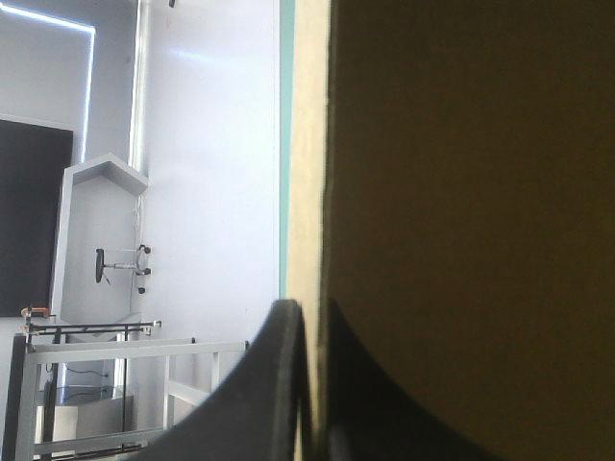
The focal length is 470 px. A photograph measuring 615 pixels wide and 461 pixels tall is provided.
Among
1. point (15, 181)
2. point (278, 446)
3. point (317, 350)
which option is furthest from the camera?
point (15, 181)

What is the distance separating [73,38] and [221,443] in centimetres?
385.9

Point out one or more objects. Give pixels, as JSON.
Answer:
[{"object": "board", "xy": [461, 192]}]

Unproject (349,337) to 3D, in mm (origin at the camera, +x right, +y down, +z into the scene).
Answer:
(9, 26, 94)

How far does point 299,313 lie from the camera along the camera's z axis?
0.106 m

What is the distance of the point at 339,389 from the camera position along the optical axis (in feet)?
0.252

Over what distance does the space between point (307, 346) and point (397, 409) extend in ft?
0.116

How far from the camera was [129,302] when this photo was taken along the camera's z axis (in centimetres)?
327.9

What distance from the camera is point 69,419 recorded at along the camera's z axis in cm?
273.8

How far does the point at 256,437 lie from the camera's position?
2.48 inches

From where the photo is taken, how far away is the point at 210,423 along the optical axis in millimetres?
67

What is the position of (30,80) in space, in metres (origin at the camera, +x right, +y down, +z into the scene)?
(-1.818, -0.845, 3.196)

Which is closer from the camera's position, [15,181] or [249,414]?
[249,414]

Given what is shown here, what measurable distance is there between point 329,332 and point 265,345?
0.53 inches

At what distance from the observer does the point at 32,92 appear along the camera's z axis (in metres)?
3.195

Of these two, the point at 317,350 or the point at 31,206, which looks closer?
the point at 317,350

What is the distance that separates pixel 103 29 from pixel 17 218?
1.481m

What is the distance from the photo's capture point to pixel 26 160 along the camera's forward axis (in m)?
3.051
